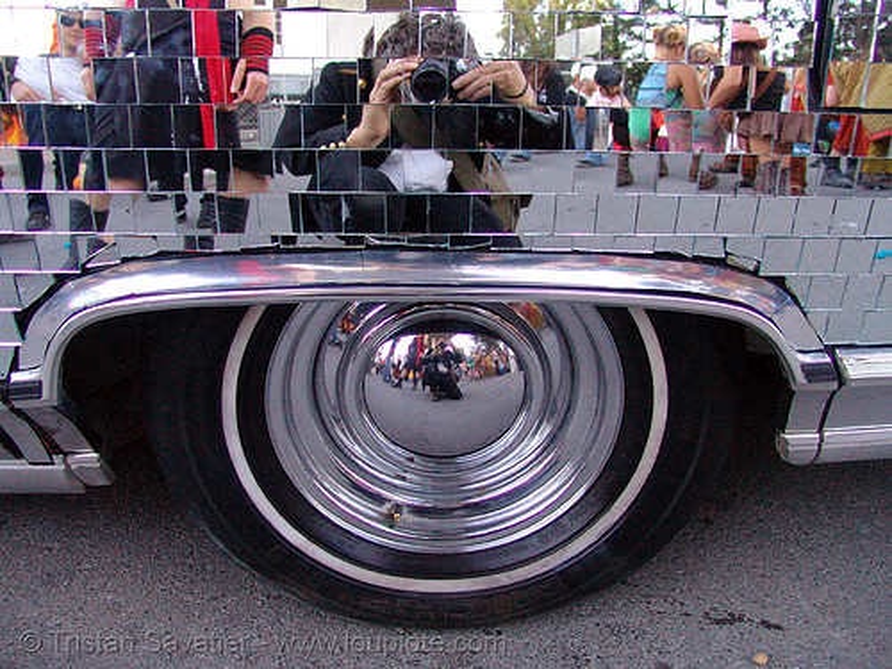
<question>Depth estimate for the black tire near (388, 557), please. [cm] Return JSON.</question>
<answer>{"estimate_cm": 122.4}</answer>
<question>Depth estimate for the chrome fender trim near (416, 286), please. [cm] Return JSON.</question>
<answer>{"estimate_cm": 106.9}</answer>
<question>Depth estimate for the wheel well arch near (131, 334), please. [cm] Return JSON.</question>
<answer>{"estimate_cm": 118.0}</answer>
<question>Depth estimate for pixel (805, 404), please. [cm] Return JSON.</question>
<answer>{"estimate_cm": 113.8}</answer>
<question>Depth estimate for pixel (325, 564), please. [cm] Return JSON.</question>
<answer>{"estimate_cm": 121.5}</answer>
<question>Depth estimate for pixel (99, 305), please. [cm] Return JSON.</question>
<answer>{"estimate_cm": 106.0}</answer>
